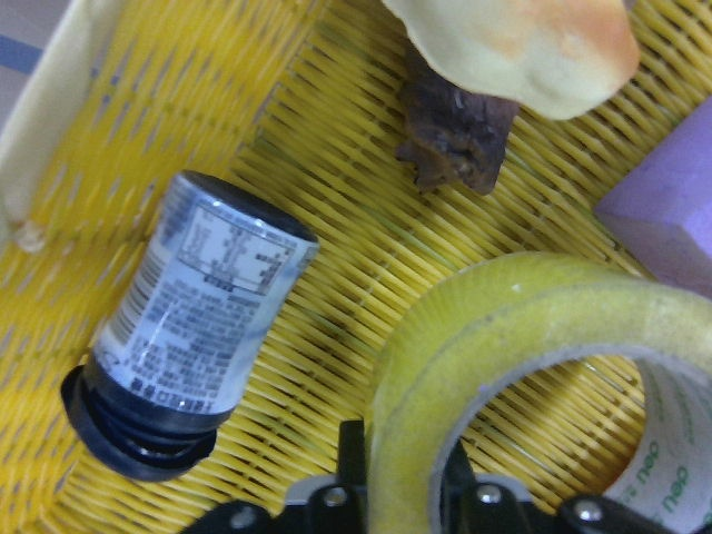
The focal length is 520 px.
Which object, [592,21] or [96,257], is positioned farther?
[96,257]

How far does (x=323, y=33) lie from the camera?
0.18 meters

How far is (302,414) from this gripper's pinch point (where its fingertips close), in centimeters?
6.7

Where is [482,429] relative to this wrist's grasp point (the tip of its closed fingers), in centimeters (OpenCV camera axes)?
(4.0, 1.1, 5.6)

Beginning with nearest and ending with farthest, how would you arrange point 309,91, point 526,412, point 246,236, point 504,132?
point 246,236
point 504,132
point 309,91
point 526,412

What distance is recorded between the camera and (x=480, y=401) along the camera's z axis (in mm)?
119

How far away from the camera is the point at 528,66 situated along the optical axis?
5.06 inches

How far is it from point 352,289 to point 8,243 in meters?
0.11

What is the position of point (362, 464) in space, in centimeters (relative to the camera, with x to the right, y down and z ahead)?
(0.1, 5.0, 13.0)

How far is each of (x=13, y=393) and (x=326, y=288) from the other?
0.11 m

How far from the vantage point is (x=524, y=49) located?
12.5 centimetres

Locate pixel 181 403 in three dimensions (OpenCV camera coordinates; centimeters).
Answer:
(-5.3, 4.1, 15.4)

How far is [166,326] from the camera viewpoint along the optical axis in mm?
150

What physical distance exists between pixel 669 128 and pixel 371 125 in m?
0.11

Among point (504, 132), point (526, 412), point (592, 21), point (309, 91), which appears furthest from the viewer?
point (526, 412)

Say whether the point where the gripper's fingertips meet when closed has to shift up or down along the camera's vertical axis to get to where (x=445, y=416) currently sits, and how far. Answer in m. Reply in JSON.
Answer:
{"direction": "up", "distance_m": 0.023}

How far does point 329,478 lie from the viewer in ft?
0.42

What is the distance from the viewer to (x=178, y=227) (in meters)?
0.15

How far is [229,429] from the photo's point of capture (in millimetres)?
214

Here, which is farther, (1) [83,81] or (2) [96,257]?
(2) [96,257]

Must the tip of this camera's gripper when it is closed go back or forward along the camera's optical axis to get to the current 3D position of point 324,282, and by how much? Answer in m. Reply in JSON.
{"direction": "forward", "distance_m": 0.042}

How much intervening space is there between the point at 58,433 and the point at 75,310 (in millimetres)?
62

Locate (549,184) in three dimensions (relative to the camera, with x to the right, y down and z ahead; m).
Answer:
(0.071, -0.031, 0.194)

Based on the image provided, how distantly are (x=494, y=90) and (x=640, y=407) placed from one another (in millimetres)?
152

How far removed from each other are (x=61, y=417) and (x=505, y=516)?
164mm

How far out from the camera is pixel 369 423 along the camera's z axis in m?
0.14

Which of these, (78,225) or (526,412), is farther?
(526,412)
